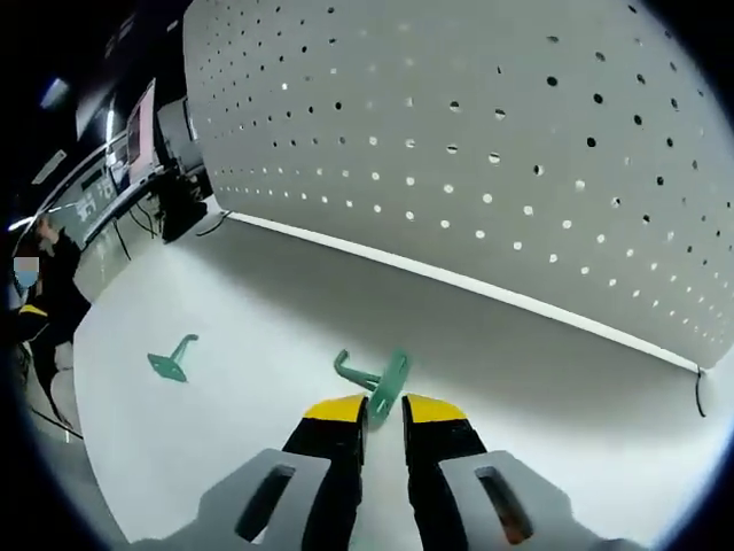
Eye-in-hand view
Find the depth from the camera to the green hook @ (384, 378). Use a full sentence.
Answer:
In this image, the depth of the green hook @ (384, 378) is roughly 13.0 centimetres.
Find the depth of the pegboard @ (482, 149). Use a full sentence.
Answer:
In this image, the depth of the pegboard @ (482, 149) is roughly 10.9 centimetres.
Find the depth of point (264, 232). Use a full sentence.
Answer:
In this image, the depth of point (264, 232) is roughly 26.3 centimetres.
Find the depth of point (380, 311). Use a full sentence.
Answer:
In this image, the depth of point (380, 311) is roughly 16.9 centimetres.
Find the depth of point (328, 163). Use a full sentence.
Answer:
In this image, the depth of point (328, 163) is roughly 16.6 centimetres.
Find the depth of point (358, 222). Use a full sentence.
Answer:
In this image, the depth of point (358, 222) is roughly 19.2 centimetres.
